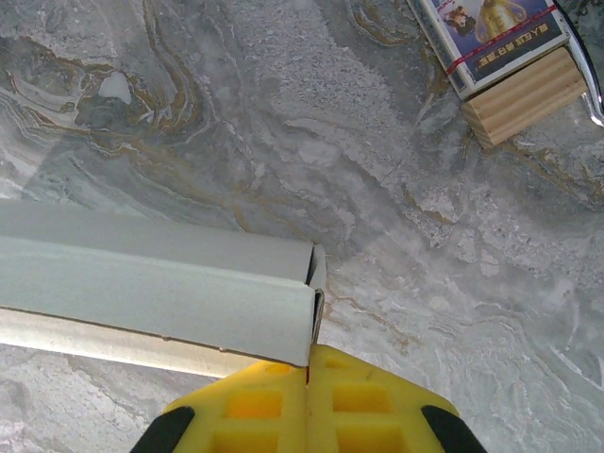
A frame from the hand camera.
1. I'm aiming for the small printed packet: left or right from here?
Right.
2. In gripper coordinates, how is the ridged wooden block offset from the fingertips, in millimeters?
122 millimeters right / 49 millimeters up / 145 millimeters forward.
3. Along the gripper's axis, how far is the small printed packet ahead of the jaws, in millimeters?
154 millimeters.
